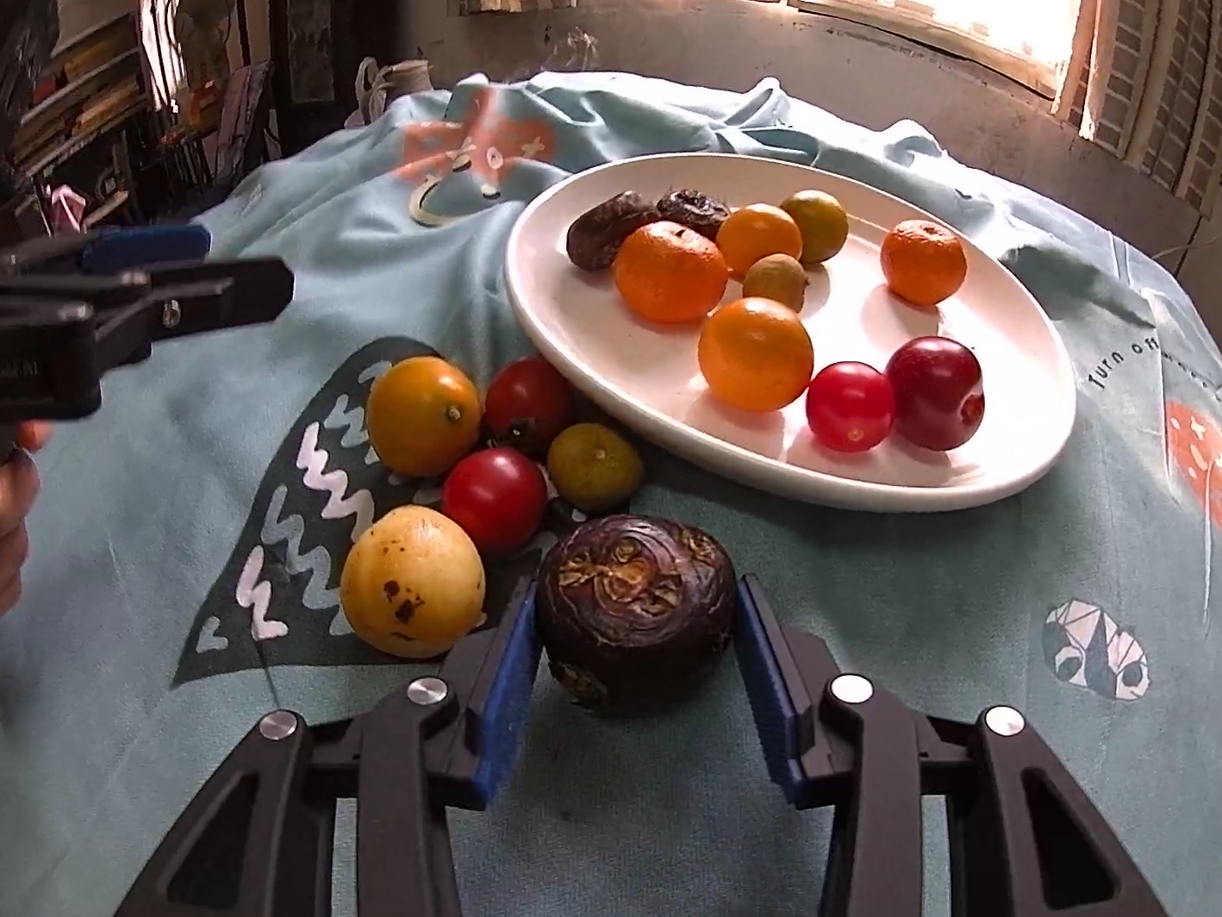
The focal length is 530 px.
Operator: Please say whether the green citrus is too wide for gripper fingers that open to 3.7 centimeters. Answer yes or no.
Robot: No
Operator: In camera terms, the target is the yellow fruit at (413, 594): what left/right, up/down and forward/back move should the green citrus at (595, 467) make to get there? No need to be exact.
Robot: 4 centimeters to the left, 3 centimeters down, 4 centimeters back
